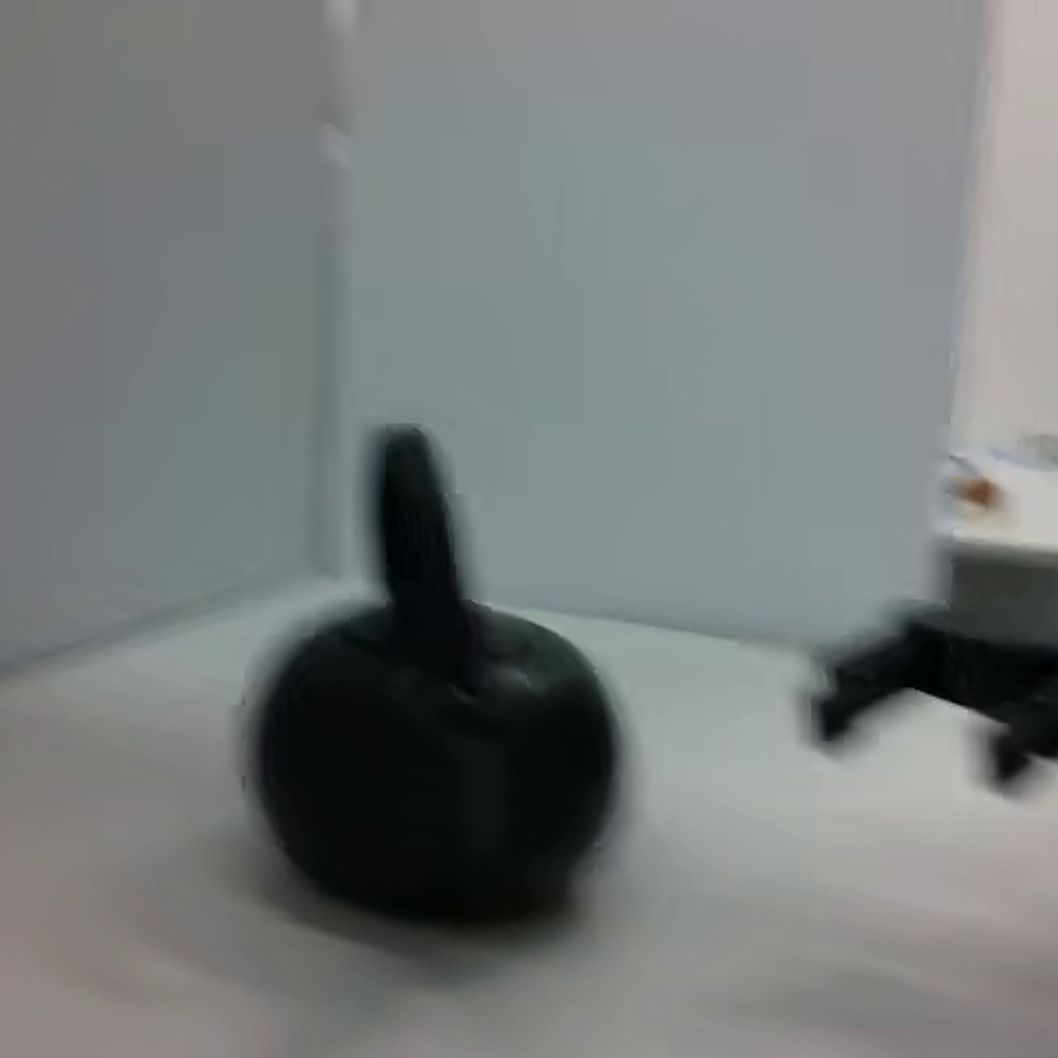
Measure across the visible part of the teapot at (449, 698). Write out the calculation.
True span ~ 11.2 cm
Endpoints: (311, 632), (615, 778)
Span in the image = sqrt((615 - 311)**2 + (778 - 632)**2) = 337 px
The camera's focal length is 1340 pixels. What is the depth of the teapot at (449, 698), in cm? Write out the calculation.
Depth = focal length * true span / span in the image = 1340 * 11.2 / 337 = 44.5 cm
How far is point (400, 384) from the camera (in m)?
0.919
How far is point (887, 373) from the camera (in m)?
0.785
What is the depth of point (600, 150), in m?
0.836
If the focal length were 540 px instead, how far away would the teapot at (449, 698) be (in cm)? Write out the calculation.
Depth = focal length * true span / span in the image = 540 * 11.2 / 337 = 17.9 cm
